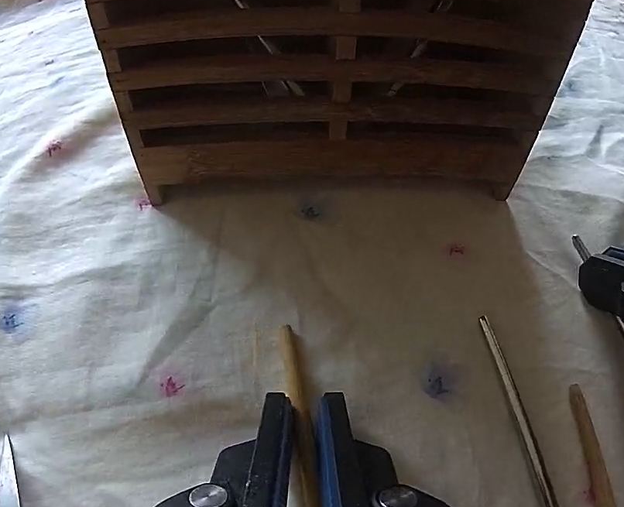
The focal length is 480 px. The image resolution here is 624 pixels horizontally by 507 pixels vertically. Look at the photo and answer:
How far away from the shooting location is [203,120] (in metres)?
0.14

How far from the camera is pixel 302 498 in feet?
0.37

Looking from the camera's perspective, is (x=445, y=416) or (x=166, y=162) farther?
(x=166, y=162)

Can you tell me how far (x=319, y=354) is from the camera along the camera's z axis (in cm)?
13.7

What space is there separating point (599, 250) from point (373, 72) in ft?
0.38

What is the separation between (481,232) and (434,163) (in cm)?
3.1

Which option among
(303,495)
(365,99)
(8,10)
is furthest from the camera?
(8,10)

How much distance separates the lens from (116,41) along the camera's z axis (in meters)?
0.12

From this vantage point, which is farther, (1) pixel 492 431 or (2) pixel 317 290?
(2) pixel 317 290

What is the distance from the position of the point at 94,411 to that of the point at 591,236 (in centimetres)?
19.1

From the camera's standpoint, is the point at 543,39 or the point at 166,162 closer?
the point at 543,39

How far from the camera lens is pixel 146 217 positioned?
0.17m

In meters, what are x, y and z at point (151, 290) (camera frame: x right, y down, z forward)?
(-0.052, 0.012, 0.147)

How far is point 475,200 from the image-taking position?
0.586ft

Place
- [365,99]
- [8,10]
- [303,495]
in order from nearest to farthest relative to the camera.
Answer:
[303,495]
[365,99]
[8,10]

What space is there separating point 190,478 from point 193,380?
0.094ft

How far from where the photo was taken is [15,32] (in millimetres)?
271

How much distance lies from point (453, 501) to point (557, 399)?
4.8 centimetres

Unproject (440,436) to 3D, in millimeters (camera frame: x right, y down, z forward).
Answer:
(36, 51, 123)

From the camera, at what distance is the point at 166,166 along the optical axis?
6.26 inches

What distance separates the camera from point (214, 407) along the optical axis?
0.13 metres

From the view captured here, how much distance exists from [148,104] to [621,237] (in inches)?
7.42

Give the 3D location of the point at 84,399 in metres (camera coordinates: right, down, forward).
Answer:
(-0.067, 0.042, 0.124)
